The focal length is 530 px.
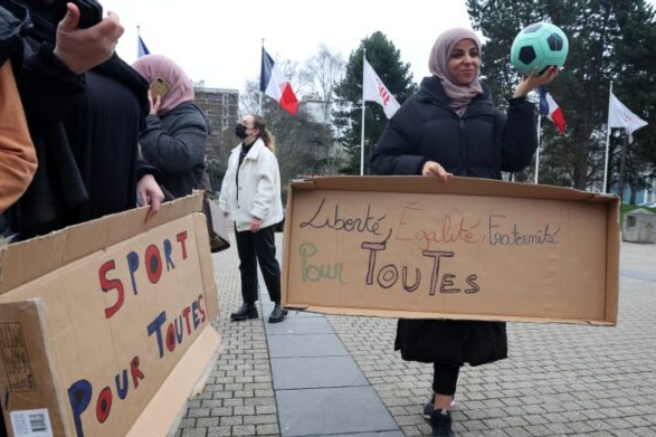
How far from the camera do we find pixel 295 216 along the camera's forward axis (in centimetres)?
235

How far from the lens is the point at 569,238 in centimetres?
231

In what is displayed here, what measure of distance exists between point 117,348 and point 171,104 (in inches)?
65.8

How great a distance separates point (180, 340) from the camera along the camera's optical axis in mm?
2074

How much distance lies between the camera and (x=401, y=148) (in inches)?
110

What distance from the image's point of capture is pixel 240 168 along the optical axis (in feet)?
17.4

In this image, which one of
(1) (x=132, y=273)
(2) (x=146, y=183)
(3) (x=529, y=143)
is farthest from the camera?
(3) (x=529, y=143)

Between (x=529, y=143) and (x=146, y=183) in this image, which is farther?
(x=529, y=143)

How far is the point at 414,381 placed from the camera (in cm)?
359

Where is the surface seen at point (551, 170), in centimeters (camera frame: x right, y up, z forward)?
(1552, 334, 3675)

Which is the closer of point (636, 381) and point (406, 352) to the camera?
point (406, 352)

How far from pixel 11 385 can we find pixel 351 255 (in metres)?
1.45

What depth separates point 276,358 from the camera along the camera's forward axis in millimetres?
4094

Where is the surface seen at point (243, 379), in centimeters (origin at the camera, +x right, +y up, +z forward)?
(-58, -110, 365)

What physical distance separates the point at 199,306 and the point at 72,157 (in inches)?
37.1

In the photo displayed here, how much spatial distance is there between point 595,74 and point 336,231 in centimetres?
3918

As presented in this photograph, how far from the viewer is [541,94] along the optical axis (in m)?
22.0

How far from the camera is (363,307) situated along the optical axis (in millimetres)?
2344

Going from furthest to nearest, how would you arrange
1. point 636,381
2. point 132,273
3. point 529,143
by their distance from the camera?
point 636,381
point 529,143
point 132,273

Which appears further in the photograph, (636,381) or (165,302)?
(636,381)

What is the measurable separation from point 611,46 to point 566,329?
36649 mm

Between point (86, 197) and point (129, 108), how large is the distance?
17.0 inches

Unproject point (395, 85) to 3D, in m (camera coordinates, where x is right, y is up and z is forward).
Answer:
(5.22, 10.34, 41.36)
